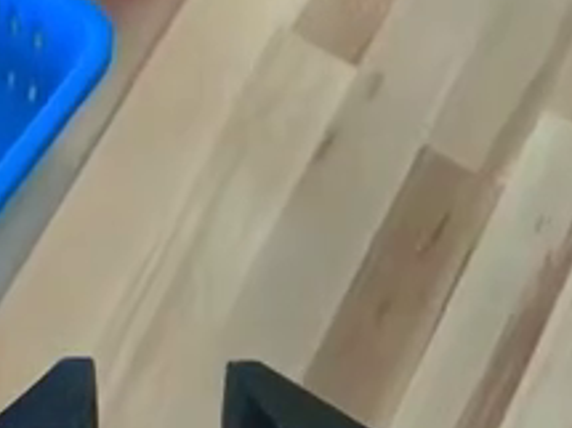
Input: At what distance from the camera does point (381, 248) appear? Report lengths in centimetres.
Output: I'd say 42.2 cm.
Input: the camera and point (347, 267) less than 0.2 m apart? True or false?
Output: false
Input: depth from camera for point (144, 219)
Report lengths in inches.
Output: 15.6 in or so.
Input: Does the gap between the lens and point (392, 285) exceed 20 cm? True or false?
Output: true
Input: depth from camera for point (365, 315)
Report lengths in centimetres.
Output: Around 41.1 cm.
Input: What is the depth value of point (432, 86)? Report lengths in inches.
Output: I'd say 17.8 in.
